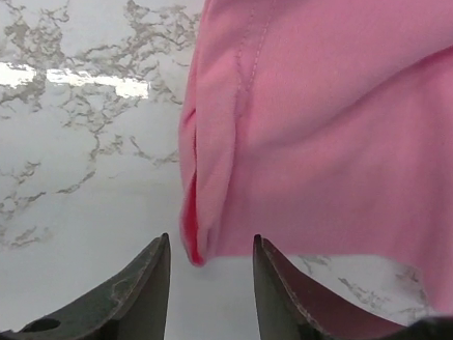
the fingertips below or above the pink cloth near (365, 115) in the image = Below.
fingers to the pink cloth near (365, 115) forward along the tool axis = 0.035 m.
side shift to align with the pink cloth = Right: 0.056 m.
